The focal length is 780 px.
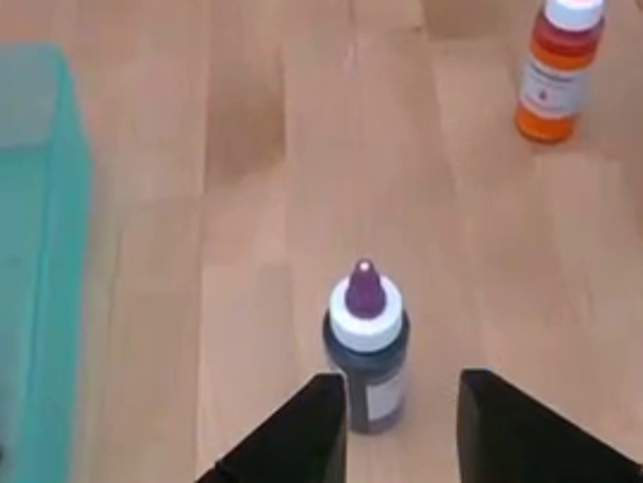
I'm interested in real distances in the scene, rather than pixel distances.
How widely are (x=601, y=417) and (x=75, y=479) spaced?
0.804ft

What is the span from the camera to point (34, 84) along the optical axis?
0.433m

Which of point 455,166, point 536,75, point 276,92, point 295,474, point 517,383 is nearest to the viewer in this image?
point 295,474

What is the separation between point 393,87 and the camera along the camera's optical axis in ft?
1.579

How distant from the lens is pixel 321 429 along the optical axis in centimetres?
8.4

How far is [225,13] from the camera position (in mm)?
527

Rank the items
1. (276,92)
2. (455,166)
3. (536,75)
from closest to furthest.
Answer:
(536,75) < (455,166) < (276,92)

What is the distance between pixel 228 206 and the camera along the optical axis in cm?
43.6

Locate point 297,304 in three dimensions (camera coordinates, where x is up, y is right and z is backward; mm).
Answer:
(-33, -12, -398)

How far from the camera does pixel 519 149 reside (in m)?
0.447

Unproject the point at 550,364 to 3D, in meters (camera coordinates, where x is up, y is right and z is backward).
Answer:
(-0.060, 0.111, -0.371)

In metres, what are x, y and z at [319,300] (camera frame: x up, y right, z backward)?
(-0.030, -0.001, -0.399)

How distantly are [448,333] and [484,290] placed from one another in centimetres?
3.2

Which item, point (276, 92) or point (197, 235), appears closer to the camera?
point (197, 235)

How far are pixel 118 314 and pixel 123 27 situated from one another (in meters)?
0.221

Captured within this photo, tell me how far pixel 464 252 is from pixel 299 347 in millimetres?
102

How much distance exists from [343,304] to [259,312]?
0.116 m

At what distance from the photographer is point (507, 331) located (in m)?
0.383

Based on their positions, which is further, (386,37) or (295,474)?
(386,37)

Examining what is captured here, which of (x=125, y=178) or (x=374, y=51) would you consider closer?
(x=125, y=178)

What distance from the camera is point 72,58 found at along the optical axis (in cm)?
51.2

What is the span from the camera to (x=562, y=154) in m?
0.443

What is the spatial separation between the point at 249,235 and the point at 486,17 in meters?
0.224
